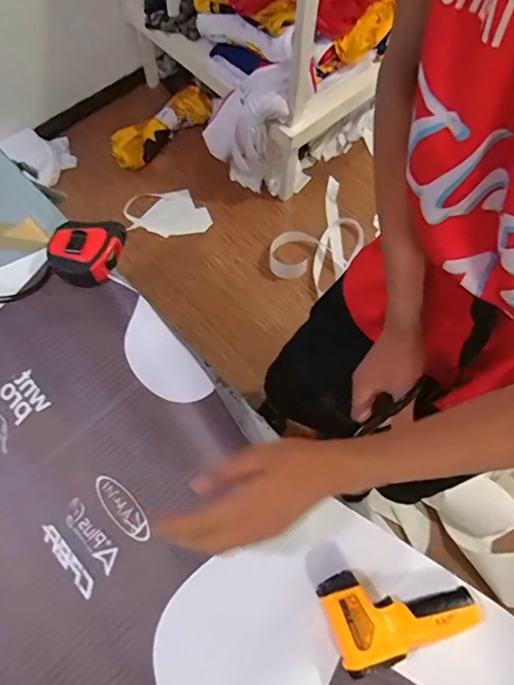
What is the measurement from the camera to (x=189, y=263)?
1436 millimetres

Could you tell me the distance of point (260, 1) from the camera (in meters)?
1.134

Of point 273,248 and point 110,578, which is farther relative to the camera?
point 273,248

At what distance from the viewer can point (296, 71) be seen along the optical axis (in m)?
1.102

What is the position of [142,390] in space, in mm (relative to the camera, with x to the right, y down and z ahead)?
(-142, 59, 581)

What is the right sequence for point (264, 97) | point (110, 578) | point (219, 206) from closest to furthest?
1. point (110, 578)
2. point (264, 97)
3. point (219, 206)

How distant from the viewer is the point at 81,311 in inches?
24.20

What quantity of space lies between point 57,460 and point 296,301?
3.164 feet

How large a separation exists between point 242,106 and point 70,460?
102.4cm

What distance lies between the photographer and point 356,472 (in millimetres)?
405

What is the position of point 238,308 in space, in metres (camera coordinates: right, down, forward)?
(-0.055, -0.103, 1.400)

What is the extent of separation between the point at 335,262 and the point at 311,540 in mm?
1055

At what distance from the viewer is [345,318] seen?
1.091 meters

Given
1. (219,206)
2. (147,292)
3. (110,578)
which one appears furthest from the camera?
(219,206)

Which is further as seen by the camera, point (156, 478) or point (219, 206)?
point (219, 206)

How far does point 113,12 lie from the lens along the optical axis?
5.058ft

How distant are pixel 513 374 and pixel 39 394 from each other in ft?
1.775

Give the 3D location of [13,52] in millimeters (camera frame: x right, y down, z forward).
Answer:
(-734, -875, 1368)

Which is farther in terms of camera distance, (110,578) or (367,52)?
(367,52)

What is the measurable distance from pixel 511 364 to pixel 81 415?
486 mm

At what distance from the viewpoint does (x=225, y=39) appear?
123.1 centimetres

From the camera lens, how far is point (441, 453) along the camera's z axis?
385mm

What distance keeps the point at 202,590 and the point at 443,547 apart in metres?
0.816
